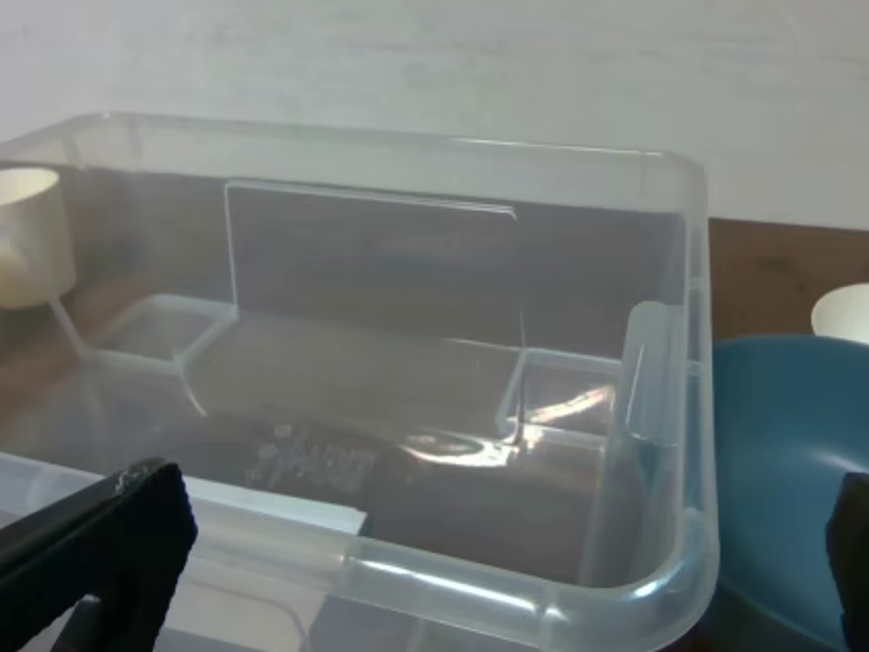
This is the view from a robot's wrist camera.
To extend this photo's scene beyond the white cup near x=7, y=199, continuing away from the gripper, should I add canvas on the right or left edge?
left

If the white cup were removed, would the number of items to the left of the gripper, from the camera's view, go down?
yes

